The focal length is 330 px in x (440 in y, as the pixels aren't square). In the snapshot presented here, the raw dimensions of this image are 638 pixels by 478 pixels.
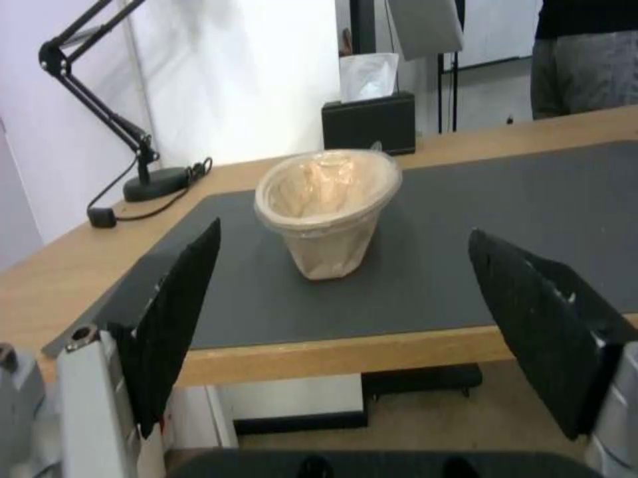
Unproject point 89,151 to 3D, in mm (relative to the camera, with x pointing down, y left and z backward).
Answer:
(-190, 634, -888)

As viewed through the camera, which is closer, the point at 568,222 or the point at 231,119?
the point at 568,222

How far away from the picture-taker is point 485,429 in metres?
1.177

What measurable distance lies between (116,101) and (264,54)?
1.291ft

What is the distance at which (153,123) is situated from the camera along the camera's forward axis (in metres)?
0.866

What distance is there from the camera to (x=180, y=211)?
581 mm

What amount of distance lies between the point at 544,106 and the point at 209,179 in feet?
3.825

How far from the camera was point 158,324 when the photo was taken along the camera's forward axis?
0.086 m

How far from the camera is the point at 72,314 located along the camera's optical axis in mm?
344

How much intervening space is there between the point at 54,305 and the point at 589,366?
1.546ft

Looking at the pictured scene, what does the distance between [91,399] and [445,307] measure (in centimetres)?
25.9

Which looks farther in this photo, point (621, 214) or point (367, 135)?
point (367, 135)

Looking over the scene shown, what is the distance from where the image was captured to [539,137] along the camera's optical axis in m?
0.667

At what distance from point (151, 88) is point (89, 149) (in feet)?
0.755

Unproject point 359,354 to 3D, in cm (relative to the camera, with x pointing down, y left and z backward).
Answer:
(6.7, -3.3, -26.1)

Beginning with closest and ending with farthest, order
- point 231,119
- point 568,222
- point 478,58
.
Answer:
1. point 568,222
2. point 231,119
3. point 478,58

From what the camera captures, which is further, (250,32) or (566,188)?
(250,32)

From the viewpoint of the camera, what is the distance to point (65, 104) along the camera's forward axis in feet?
2.816

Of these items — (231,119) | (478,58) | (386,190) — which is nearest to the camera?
(386,190)

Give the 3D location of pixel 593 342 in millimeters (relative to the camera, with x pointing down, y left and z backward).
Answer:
(17, -61, -71)

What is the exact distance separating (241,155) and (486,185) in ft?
2.010

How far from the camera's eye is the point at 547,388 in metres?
0.087

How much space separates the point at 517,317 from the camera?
0.096 metres
